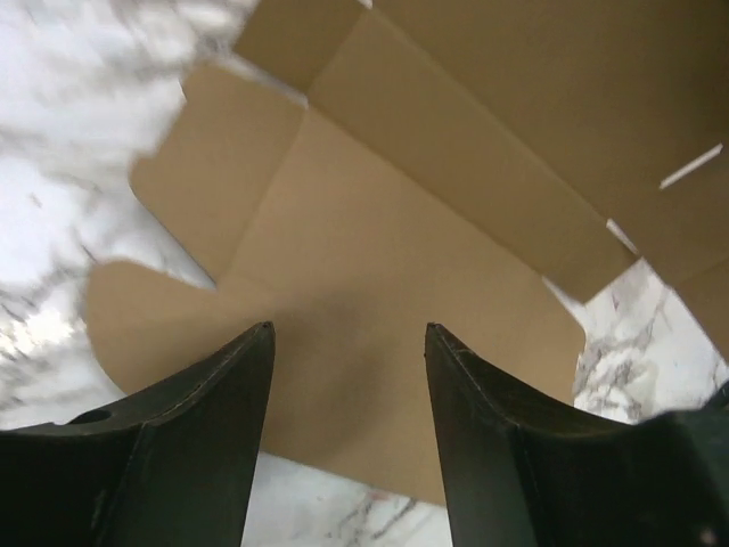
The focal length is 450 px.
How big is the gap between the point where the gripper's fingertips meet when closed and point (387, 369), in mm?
69

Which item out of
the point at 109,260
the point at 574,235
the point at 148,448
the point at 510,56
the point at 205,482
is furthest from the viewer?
the point at 574,235

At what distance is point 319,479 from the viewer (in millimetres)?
188

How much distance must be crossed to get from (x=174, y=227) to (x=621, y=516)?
0.171 m

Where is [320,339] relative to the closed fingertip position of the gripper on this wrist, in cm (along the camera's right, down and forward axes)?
(-1.4, 0.8, 4.8)

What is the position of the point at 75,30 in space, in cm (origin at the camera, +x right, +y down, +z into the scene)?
(-11.3, -9.6, 17.1)

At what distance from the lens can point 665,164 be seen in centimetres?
20.9

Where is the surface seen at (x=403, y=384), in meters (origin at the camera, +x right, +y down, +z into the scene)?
(0.017, 0.051, 0.215)

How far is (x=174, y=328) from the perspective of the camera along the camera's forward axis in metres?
0.170

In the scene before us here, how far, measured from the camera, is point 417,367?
8.67 inches

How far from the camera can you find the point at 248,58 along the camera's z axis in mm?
192

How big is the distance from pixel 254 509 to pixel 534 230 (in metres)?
0.199

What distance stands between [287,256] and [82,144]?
3.46 inches

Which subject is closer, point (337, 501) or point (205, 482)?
point (205, 482)

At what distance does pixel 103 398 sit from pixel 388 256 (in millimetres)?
134

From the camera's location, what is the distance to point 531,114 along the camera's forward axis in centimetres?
20.3

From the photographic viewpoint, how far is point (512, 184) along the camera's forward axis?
23.2 cm

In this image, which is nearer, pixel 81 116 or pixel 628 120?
pixel 81 116

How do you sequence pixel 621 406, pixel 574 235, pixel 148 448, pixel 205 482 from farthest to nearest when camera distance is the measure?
pixel 621 406 > pixel 574 235 > pixel 205 482 > pixel 148 448

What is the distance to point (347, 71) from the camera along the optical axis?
0.642 ft

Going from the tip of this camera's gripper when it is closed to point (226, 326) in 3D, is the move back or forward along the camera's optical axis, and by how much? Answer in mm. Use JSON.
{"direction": "forward", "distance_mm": 30}

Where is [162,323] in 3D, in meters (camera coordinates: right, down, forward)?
(-0.078, 0.017, 0.168)

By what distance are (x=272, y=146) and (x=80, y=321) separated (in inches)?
4.07

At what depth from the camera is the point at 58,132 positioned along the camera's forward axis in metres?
0.162

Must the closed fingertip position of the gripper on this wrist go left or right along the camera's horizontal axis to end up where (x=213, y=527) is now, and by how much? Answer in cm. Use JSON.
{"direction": "left", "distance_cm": 2.6}

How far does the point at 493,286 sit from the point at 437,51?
0.421ft

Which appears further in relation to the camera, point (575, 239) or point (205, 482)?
point (575, 239)
